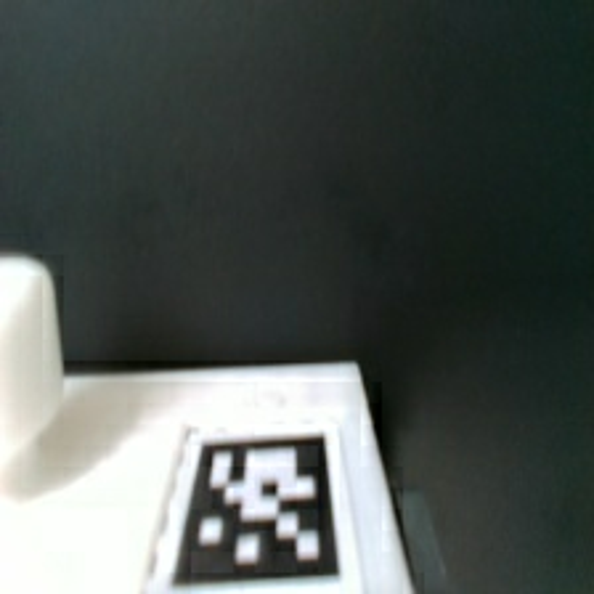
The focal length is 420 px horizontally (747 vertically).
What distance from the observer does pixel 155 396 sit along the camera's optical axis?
0.077 meters

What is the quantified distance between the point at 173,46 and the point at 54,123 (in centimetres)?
2.4

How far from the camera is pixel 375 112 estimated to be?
0.260ft

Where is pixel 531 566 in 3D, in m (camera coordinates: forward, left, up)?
(0.096, -0.053, -0.035)

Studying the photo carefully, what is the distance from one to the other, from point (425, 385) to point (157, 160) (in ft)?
0.196

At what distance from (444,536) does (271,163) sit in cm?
6.0

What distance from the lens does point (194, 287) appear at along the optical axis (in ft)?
0.275

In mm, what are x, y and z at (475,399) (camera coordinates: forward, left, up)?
(89, -37, -13)

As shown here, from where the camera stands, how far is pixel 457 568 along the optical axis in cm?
9.5

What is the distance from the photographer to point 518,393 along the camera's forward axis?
0.292 feet

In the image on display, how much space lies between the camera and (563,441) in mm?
91

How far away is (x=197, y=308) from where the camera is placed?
85mm

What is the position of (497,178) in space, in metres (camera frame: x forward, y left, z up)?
(0.082, -0.038, 0.012)

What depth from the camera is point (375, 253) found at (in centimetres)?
8.4

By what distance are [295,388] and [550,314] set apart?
5.3cm

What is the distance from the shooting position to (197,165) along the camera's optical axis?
0.080 m

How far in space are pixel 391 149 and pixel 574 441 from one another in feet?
0.180

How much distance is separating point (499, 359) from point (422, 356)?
0.016 m
